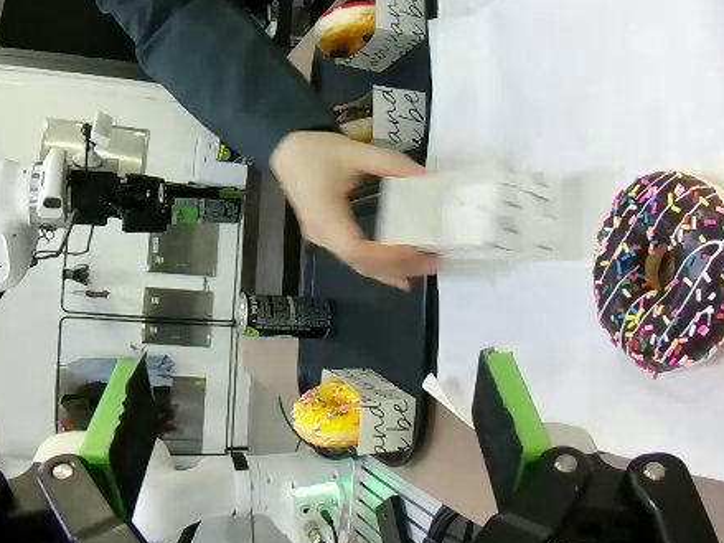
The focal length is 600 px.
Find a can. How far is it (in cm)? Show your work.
Position in the image: (264, 314)
Edges: (284, 335), (286, 295)
Span in pixels = √((286 - 284)² + (335 - 295)²) = 40 px
True span ≈ 4.5 cm
Depth = focal length · true span / span in pixels = 600 · 4.5 / 40 = 67.5 cm
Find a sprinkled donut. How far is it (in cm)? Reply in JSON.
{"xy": [675, 259], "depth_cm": 22.6}
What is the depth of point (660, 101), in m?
0.264
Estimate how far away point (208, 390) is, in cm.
368.4
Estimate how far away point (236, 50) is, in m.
0.545
